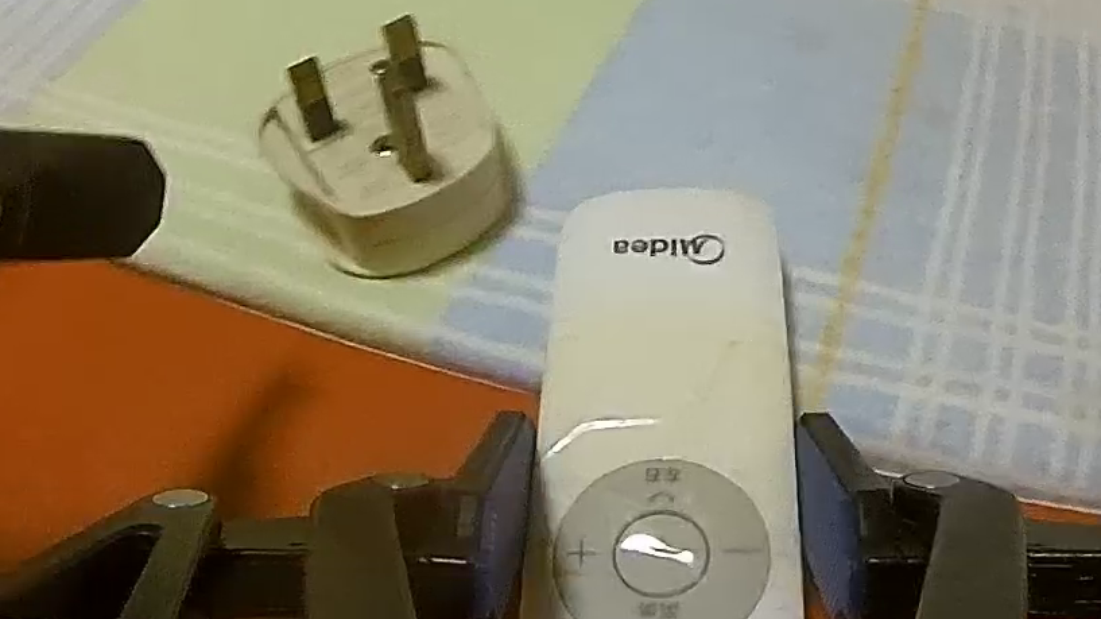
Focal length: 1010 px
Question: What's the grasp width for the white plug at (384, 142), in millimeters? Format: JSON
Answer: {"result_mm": 44}

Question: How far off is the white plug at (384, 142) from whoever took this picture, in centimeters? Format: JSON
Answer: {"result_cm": 20.1}

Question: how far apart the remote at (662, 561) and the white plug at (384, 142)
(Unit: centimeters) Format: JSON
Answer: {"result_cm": 11.1}

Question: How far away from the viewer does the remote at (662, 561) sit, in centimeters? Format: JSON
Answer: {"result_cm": 12.6}

